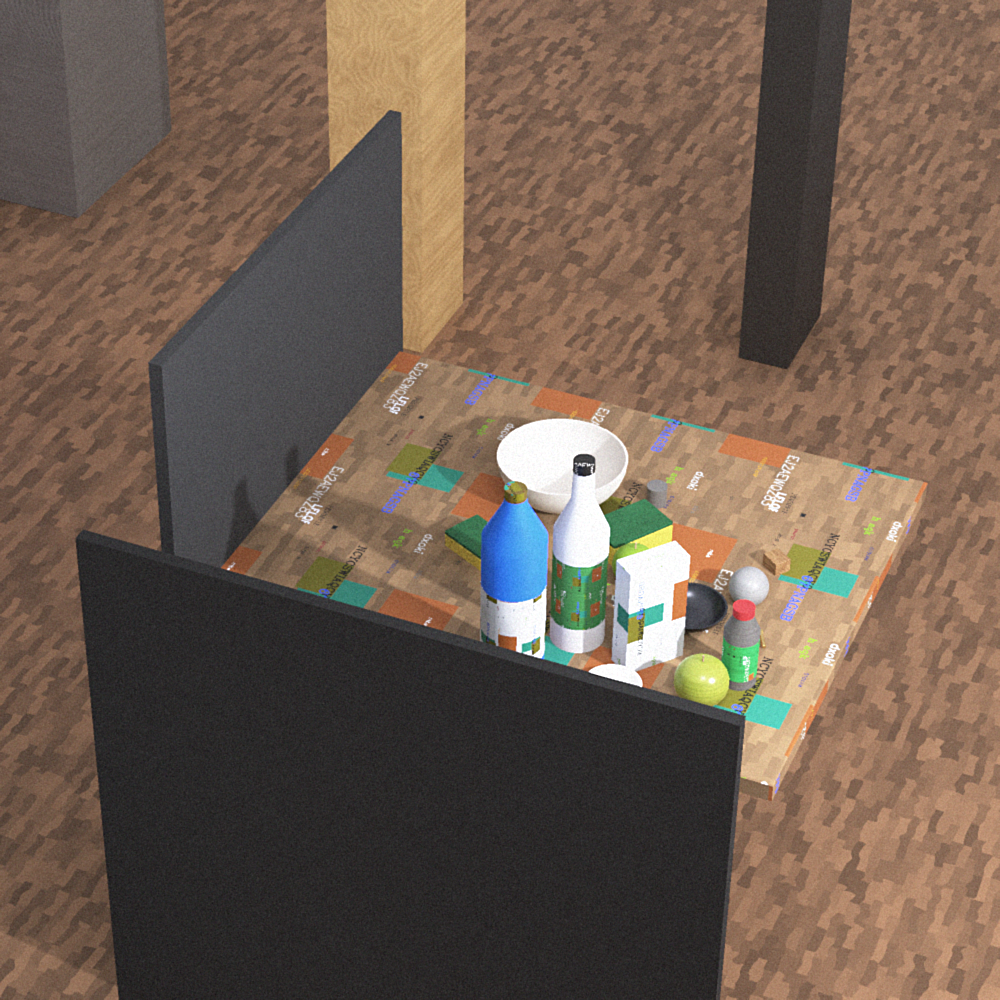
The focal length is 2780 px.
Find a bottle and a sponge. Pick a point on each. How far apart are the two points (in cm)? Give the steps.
Bottle: pixel (579, 565), depth ≈ 374.3 cm
Sponge: pixel (638, 527), depth ≈ 400.2 cm
Offset in the image plane ≈ 10.4 cm
Depth offset = 400.2 - 374.3 = 25.9 cm
Straight-line distance = √(offset in the image plane² + depth offset²) = √(10.4² + 25.9²) = 27.9 cm
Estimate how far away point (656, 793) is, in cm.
340.3
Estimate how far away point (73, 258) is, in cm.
621.3
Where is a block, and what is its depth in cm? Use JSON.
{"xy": [776, 562], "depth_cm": 397.1}
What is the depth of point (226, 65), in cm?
696.3
